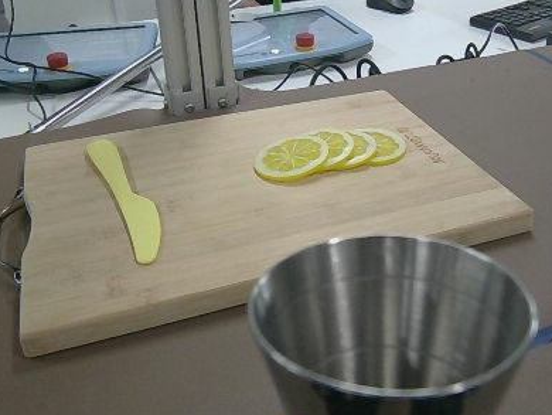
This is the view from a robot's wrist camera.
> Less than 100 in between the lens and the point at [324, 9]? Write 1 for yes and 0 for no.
1
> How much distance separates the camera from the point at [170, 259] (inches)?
16.4 in
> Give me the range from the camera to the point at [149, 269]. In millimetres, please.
410 mm
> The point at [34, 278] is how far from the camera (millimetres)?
407 mm
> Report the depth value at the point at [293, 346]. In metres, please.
0.132 m
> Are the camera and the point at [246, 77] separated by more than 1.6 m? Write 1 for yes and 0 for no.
0
